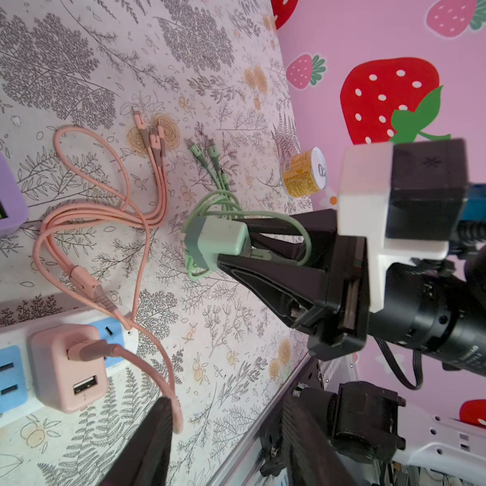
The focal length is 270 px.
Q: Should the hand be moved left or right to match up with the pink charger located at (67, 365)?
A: left
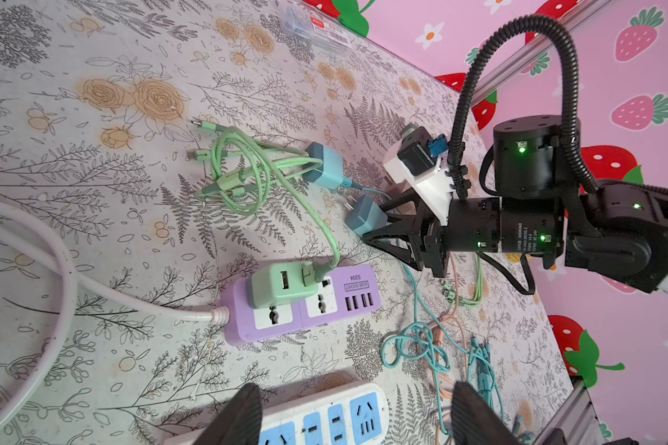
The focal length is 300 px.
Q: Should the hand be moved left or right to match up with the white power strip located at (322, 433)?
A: left
